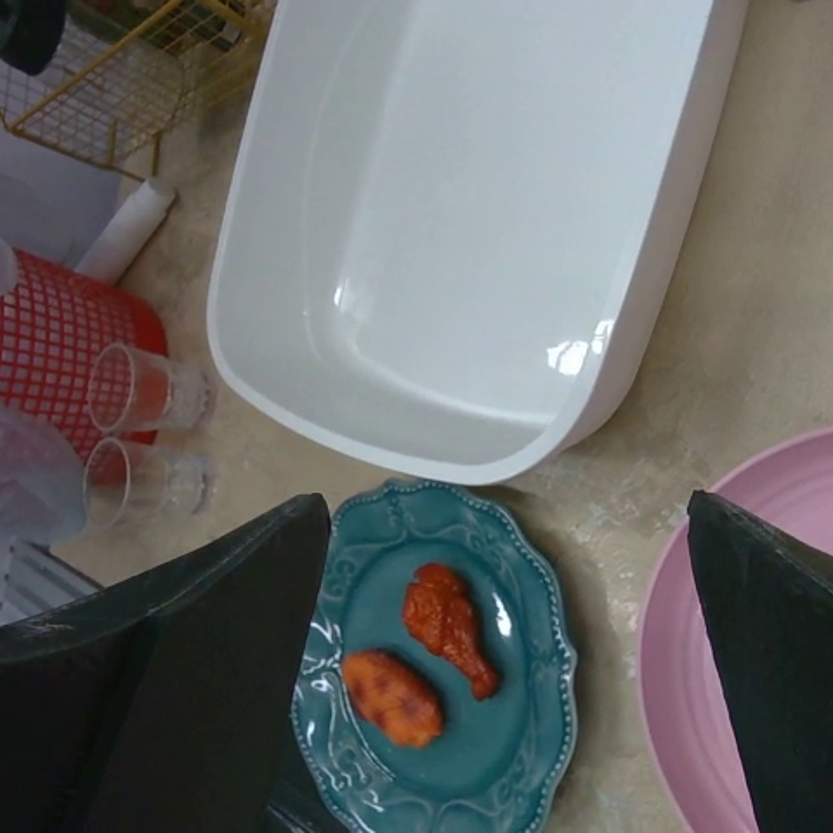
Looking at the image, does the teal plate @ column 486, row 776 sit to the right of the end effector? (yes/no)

No.

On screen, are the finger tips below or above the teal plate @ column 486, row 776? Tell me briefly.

The finger tips appear above the teal plate @ column 486, row 776 in the photo.

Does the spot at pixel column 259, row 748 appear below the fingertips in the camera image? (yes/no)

Yes.

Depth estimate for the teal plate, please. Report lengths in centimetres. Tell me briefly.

Roughly 34.4 centimeters from the viewpoint.

